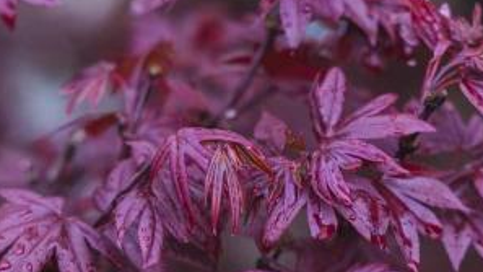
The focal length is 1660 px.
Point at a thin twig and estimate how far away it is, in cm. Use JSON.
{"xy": [246, 80], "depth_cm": 63.5}
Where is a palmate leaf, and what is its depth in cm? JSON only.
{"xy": [38, 248], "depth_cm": 54.9}
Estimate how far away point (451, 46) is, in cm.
57.5
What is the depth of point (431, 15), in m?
0.583
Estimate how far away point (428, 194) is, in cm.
56.8
